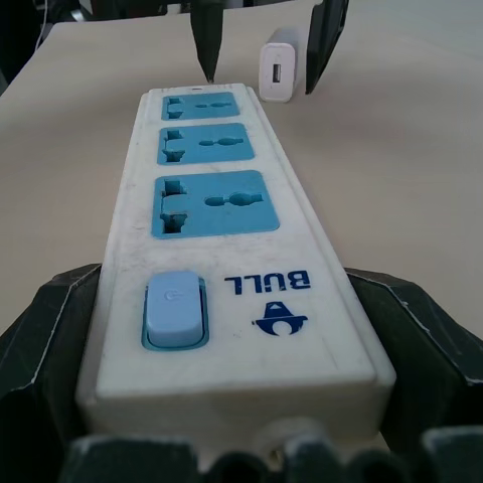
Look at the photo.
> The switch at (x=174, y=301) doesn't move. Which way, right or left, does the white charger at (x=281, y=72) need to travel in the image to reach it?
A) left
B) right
A)
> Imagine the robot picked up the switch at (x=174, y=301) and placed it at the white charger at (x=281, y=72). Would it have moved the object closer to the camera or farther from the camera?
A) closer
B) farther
B)
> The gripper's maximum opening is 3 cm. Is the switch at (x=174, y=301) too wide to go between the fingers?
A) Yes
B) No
B)
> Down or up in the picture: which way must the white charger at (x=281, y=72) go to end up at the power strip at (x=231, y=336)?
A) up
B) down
B)
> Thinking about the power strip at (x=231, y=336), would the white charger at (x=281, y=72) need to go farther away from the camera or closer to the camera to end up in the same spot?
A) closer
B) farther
A)
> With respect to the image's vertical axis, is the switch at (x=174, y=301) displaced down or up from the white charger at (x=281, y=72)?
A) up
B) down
B)
